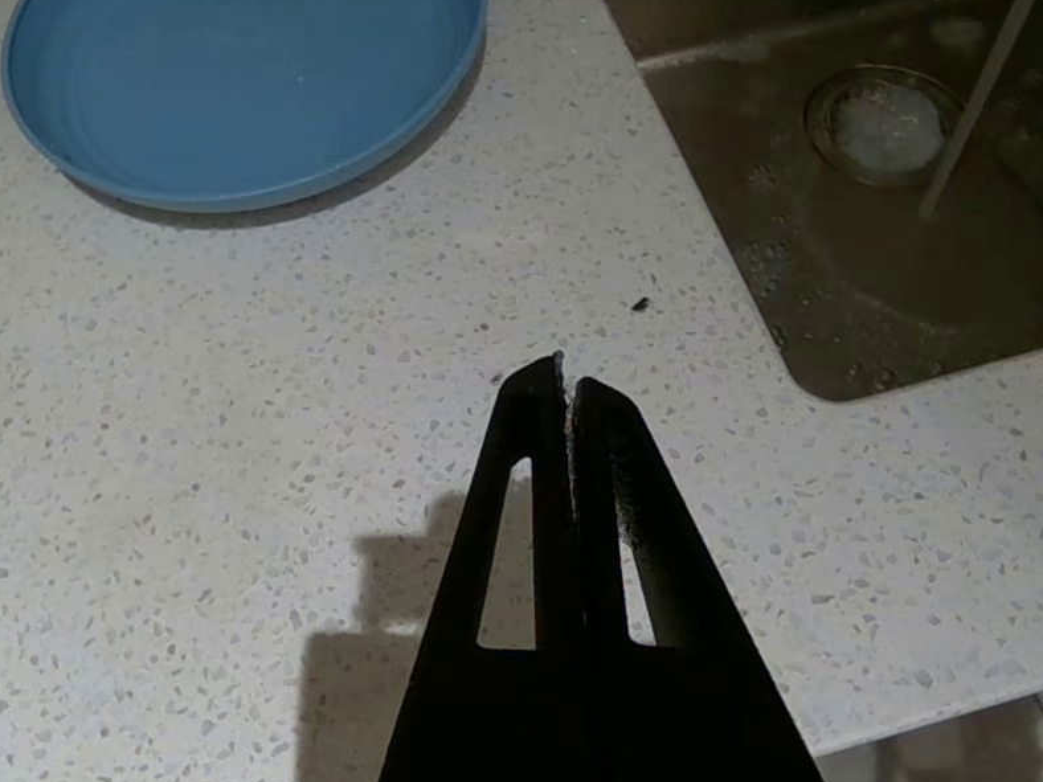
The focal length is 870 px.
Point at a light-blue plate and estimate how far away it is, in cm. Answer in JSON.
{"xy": [241, 60], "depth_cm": 37.6}
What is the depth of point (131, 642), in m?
0.273
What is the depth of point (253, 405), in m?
0.304
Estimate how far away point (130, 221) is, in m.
0.342
